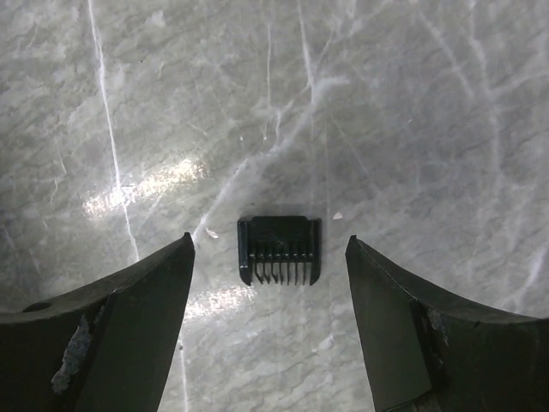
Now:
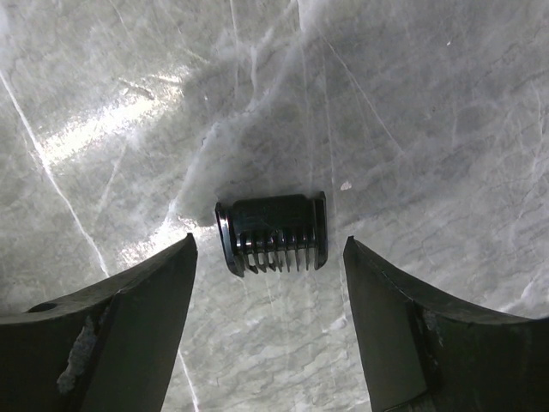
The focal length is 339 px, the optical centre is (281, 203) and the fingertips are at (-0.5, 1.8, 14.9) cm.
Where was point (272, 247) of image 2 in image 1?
[277, 259]
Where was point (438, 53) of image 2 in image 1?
[403, 126]
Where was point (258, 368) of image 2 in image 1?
[251, 386]
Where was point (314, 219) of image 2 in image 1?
[312, 238]
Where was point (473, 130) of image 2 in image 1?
[431, 182]
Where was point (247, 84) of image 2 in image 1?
[272, 134]
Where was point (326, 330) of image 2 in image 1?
[315, 350]
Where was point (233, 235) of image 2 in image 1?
[248, 245]
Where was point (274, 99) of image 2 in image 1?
[289, 146]
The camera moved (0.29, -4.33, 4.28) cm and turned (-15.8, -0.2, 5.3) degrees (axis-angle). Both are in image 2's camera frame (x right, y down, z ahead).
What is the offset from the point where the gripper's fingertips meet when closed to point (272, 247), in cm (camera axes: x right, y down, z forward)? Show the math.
Same point in image 1: (277, 259)
Lens distortion: small
Corrected for the turn = (277, 259) rotated by (15.8, 0.2, -5.3) degrees = (279, 165)
Disparity in y = 165 − 247 = -82 px
Pixels from centre = 165 − 203 = -38 px
Depth = (focal length × move down − pixels from centre × move ahead) / disparity = (339 × (-4.33) − (-38) × 4.28) / (-82) = (-1467.87 − (-162.64)) / (-82) = -1305.23 / (-82) = 15.9 cm
Right of the camera = (x − centre x) × depth / focal length = (272 − 281) × 15.9 / 339 = -0.4 cm
Down from the camera = (y − centre y) × depth / focal length = (247 − 203) × 15.9 / 339 = 2.1 cm
Offset = (right, down, depth) − fingertips = (-0.4, 2.1, 15.9) − (-0.5, 1.8, 14.9) = (0.1, 0.3, 1.0) cm
Would closing now pinch that exact spot? maybe
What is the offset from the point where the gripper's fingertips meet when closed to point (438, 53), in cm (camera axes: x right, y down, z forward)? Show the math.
Same point in image 1: (403, 126)
Lens distortion: small
Corrected for the turn = (403, 126) rotated by (15.8, 0.2, -5.3) degrees = (405, 5)
Disparity in y = 5 − 53 = -48 px
Pixels from centre = 5 − 203 = -198 px
Depth = (focal length × move down − pixels from centre × move ahead) / disparity = (339 × (-4.33) − (-198) × 4.28) / (-48) = (-1467.87 − (-847.44)) / (-48) = -620.43 / (-48) = 12.9 cm
Right of the camera = (x − centre x) × depth / focal length = (438 − 281) × 12.9 / 339 = 6.0 cm
Down from the camera = (y − centre y) × depth / focal length = (53 − 203) × 12.9 / 339 = -5.7 cm
Offset = (right, down, depth) − fingertips = (6.0, -5.7, 12.9) − (-0.5, 1.8, 14.9) = (6.5, -7.5, -2.0) cm
Would closing now pinch that exact spot? no
